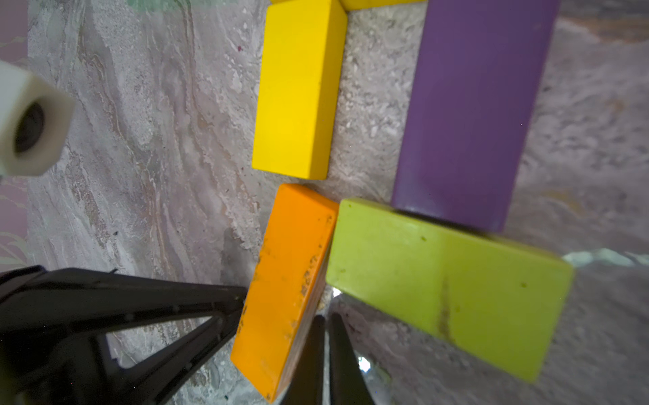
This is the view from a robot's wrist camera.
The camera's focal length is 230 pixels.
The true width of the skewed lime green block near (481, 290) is 2.9 centimetres.
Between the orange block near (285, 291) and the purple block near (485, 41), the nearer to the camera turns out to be the purple block.
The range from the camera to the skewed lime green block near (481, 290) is 6.1 centimetres.
